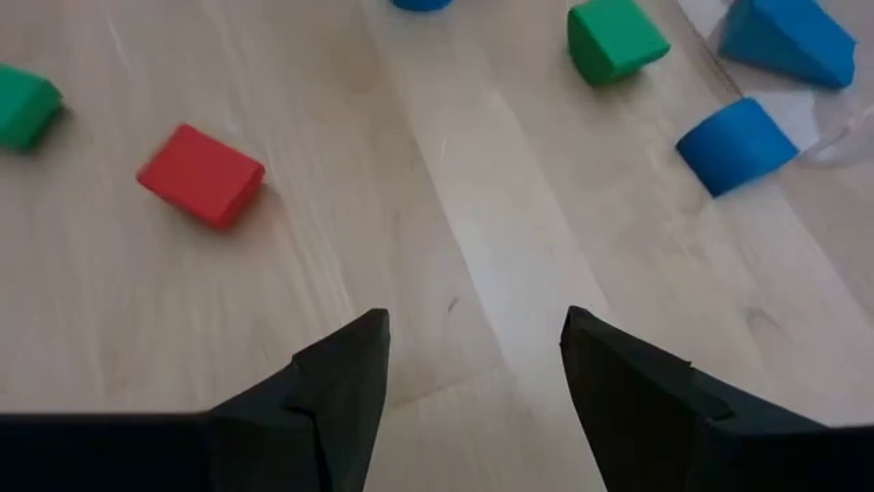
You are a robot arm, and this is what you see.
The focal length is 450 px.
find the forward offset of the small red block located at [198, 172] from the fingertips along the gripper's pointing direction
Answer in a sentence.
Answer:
Counting only the direction the gripper points, the small red block located at [198, 172] is ahead of the jaw tips by 7.1 cm.
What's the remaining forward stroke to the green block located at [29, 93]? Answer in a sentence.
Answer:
The gripper's remaining advance to be level with the green block located at [29, 93] is 9.3 cm.
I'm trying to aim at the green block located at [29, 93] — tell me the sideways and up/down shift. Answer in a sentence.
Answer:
The alignment correction needed for the green block located at [29, 93] in the end effector's frame is 17.7 cm to the left and 5.2 cm up.
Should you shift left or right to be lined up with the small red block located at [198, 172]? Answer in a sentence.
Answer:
In this image, the small red block located at [198, 172] sits on the gripper's left.
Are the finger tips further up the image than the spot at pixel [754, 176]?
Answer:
No.
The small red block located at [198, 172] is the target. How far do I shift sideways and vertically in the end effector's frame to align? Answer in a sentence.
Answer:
In the gripper's own frame, pointing the fingers straight at the small red block located at [198, 172] calls for a shift of 10.2 cm to the left and 2.4 cm up.
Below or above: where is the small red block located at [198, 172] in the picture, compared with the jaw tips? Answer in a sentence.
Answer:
In the picture, the small red block located at [198, 172] is above the jaw tips.
